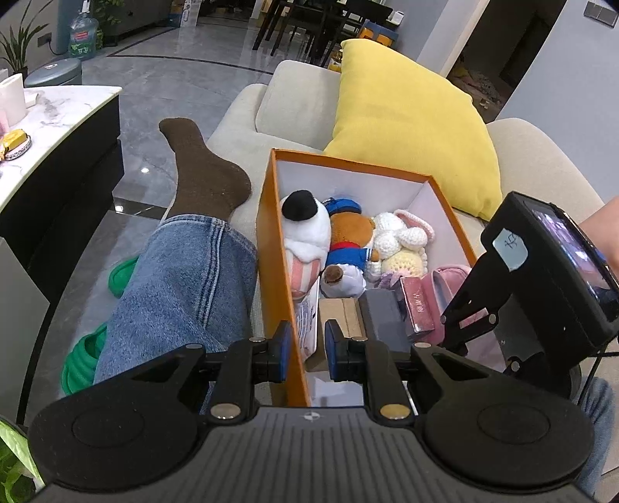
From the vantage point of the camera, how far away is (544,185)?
461mm

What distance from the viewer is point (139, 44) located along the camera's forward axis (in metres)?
1.565

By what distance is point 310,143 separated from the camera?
547 millimetres

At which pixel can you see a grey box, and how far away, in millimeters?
[383,313], 247 millimeters

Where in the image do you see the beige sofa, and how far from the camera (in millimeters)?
[298,101], 541 millimeters

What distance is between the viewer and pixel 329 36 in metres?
1.899

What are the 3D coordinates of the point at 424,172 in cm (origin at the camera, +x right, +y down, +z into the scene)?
(20.4, -15.8, 48.9)

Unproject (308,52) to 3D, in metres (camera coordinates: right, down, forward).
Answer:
(-0.045, -1.906, 2.188)

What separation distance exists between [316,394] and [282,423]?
0.223m

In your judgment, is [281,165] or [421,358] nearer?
[421,358]

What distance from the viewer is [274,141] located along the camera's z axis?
0.510m

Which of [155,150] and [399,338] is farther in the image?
[155,150]

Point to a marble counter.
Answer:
(58,116)

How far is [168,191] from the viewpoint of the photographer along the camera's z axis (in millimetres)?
823

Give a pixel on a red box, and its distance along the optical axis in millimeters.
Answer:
(418, 308), 244 millimeters

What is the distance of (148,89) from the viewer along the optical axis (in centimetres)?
117.0

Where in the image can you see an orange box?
[271, 248]

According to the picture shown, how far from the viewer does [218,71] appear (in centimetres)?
148.3

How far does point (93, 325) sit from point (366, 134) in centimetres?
71.9

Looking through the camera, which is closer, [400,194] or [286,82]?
[400,194]

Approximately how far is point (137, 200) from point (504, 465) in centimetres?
96.1

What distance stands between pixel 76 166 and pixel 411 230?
64.7 centimetres

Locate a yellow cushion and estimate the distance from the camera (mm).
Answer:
(410, 116), 487 mm
